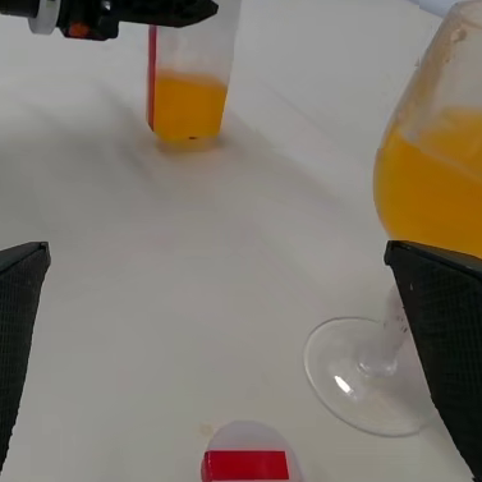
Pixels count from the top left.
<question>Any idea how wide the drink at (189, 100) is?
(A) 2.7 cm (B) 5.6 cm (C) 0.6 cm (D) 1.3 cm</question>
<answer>(B) 5.6 cm</answer>
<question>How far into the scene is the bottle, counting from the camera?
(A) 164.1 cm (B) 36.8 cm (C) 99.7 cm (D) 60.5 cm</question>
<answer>(B) 36.8 cm</answer>
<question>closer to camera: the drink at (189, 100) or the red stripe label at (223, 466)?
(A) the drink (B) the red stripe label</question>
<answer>(B) the red stripe label</answer>
